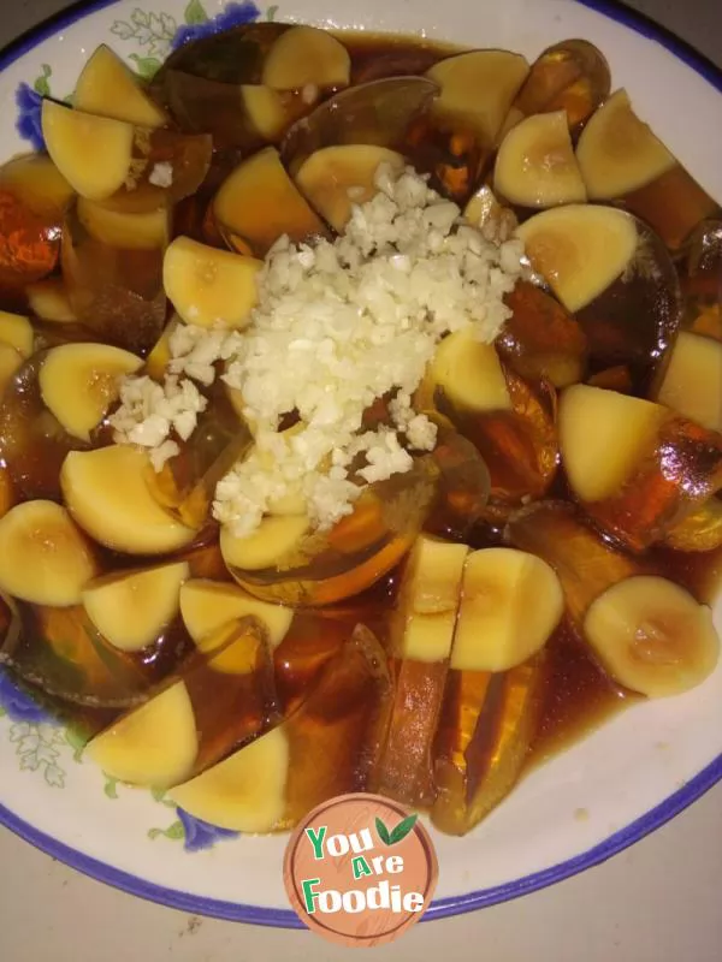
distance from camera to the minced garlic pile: 10.3 inches
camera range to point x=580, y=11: 11.2 inches
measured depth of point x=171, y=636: 11.1 inches
